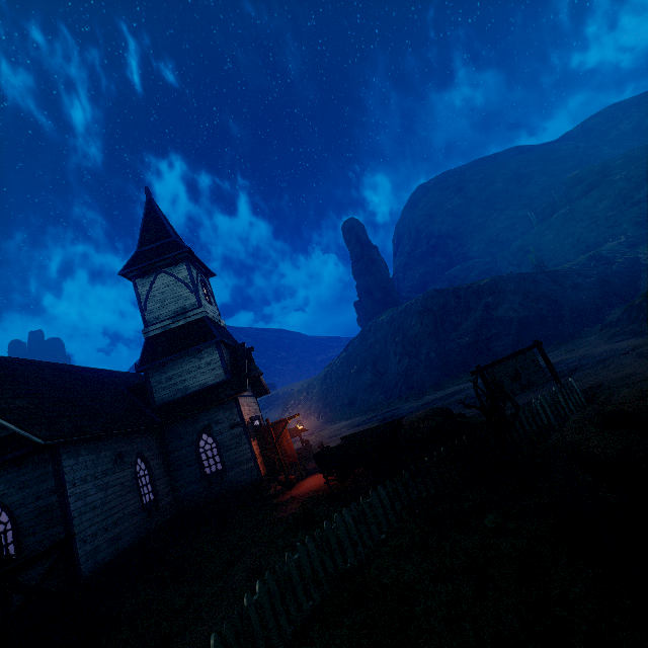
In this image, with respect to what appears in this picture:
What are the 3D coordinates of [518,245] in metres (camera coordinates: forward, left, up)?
(69.38, -41.73, 16.80)

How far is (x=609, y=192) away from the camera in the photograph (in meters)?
54.1

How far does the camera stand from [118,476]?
39.4ft

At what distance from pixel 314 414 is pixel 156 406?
4169 cm

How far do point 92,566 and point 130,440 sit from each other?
4581 mm

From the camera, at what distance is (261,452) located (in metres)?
16.4

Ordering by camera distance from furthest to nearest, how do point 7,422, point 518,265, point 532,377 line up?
1. point 518,265
2. point 532,377
3. point 7,422

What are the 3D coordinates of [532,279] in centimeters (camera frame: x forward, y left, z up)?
(3900, -2505, 530)

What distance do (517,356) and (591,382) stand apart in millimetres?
4435

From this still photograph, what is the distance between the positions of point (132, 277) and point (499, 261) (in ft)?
258

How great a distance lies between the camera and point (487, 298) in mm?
38375

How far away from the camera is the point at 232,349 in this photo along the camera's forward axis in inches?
719

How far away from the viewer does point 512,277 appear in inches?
1571

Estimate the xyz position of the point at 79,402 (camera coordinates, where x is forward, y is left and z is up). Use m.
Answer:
(13.19, 9.95, -3.19)

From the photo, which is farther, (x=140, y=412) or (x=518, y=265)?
(x=518, y=265)

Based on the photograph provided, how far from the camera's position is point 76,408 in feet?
40.7

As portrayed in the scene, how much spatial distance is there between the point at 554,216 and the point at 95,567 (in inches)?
3151

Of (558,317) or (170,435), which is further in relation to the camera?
(558,317)

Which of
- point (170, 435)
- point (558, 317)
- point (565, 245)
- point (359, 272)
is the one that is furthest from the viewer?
point (359, 272)

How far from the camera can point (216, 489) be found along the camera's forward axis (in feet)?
49.3

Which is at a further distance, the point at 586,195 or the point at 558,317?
the point at 586,195

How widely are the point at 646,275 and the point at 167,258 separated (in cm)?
4623

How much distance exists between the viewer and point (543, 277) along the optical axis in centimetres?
3931
